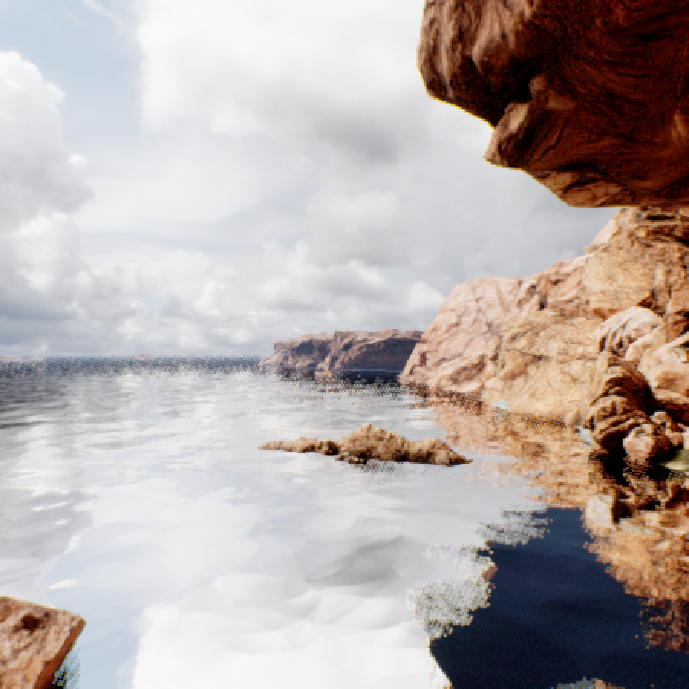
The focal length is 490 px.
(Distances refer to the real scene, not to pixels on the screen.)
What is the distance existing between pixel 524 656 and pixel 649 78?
19.3 meters

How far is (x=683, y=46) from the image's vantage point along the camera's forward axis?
55.5 feet

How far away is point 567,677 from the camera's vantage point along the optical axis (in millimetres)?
14207

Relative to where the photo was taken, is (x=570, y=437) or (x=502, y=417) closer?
(x=570, y=437)

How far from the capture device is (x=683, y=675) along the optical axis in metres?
14.7

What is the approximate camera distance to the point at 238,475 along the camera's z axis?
111 feet

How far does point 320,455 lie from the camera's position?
41.0 metres

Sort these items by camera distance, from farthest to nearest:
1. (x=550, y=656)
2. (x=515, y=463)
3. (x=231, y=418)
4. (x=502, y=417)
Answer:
(x=502, y=417), (x=231, y=418), (x=515, y=463), (x=550, y=656)

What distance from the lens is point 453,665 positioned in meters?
14.4

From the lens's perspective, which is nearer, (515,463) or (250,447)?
(515,463)

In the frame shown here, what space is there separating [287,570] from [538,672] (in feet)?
31.0

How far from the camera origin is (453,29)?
22.8 m

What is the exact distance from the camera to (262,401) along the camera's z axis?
259 ft

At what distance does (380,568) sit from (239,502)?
35.4 feet

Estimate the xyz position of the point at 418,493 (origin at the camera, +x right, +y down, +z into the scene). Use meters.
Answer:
(4.37, 9.28, 30.93)

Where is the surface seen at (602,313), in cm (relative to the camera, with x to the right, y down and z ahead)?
(3670, -443, 7547)

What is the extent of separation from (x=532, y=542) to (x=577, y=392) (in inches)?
1913

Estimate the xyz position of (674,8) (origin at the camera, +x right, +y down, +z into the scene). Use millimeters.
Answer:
(9692, -10007, 15823)

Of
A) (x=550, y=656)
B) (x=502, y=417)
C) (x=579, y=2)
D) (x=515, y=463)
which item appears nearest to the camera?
(x=550, y=656)

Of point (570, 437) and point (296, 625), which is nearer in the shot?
point (296, 625)

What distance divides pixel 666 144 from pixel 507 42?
7.19 meters

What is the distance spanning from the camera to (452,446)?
45.8m

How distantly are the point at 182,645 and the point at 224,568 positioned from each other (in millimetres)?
5137
